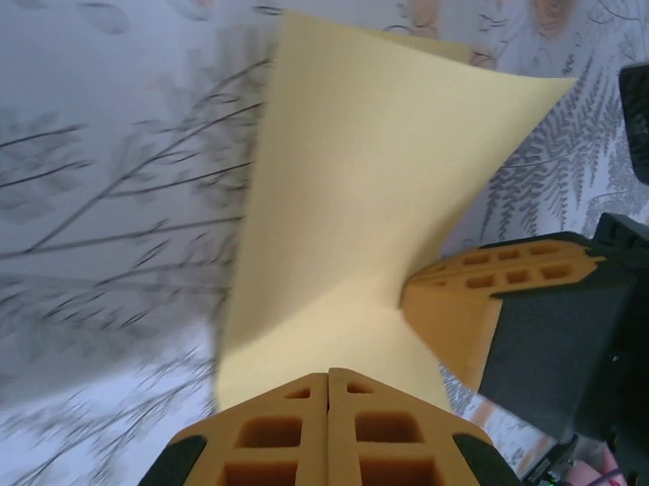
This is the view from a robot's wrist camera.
Of the two, the surface at (70, 358) and the surface at (516, 339), the farther is the surface at (516, 339).
The camera's distance to the surface at (369, 199) is greater than its distance to the surface at (98, 312) by 36 millimeters.
